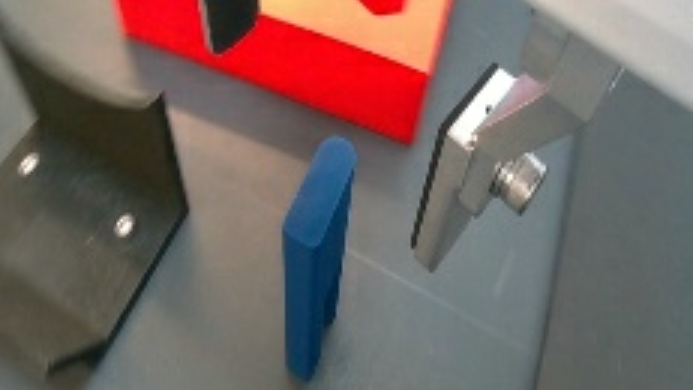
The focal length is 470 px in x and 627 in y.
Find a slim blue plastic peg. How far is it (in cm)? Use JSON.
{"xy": [316, 262], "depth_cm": 17.0}
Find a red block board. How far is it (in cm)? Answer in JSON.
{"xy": [298, 58], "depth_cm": 30.7}
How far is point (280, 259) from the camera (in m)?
0.276
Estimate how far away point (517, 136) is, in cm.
9.8
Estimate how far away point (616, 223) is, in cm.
25.4
